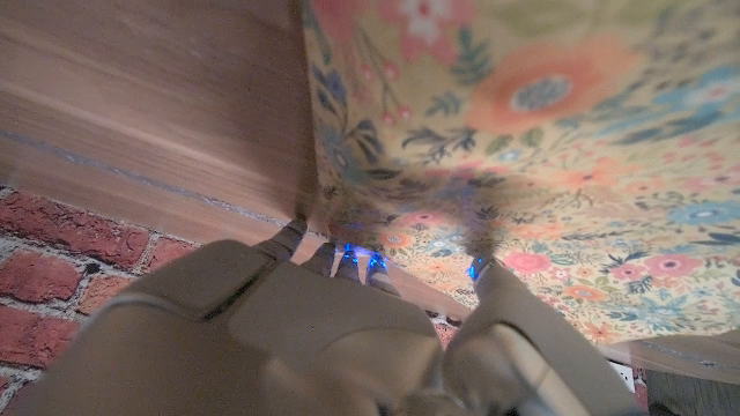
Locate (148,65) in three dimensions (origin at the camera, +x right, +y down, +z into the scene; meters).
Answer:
(-0.084, -0.052, 0.096)

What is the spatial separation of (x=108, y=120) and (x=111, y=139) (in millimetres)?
27

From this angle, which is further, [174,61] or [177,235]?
[177,235]

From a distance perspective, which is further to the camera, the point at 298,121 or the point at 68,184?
the point at 68,184

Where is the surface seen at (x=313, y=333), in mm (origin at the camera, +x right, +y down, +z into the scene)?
(-15, 26, 62)

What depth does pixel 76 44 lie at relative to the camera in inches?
3.71

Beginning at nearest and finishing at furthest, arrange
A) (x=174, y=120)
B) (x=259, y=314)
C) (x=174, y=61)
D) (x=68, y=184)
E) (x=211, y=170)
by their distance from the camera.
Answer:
(x=259, y=314) < (x=174, y=61) < (x=174, y=120) < (x=211, y=170) < (x=68, y=184)

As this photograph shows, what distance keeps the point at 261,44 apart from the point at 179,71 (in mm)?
42

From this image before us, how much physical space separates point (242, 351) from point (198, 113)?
105 millimetres

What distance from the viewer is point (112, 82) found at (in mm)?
109

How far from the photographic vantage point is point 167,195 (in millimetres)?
238

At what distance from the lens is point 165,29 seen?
80 mm

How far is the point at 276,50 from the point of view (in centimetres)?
7.8

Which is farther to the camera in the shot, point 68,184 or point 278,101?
point 68,184

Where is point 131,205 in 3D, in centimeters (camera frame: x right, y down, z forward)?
(-28.1, -1.3, 29.6)

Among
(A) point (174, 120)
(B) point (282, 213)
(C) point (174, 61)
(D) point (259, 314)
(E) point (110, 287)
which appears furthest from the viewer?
(E) point (110, 287)

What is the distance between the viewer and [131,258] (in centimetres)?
39.9

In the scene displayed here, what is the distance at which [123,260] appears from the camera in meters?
0.395

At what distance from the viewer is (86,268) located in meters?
0.380

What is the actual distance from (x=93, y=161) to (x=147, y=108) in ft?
0.445

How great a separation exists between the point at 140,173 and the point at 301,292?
21.5cm

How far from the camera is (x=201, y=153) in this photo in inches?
5.82
